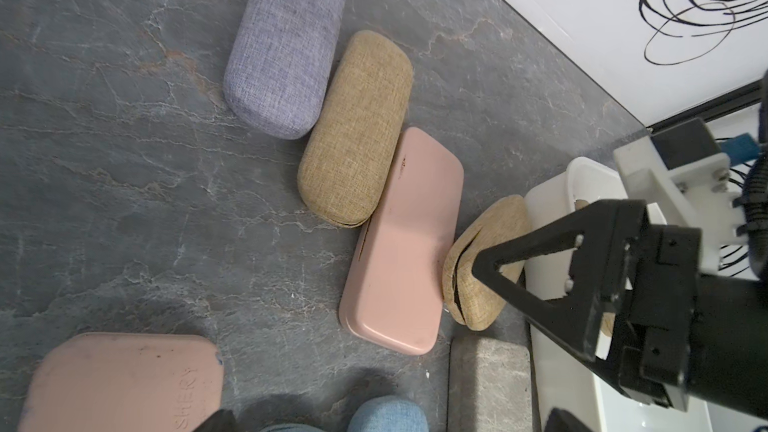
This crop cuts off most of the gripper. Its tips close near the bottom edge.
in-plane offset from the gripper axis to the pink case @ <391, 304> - left by 1 millimetre; down by 55 millimetres
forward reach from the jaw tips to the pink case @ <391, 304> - 118 millimetres
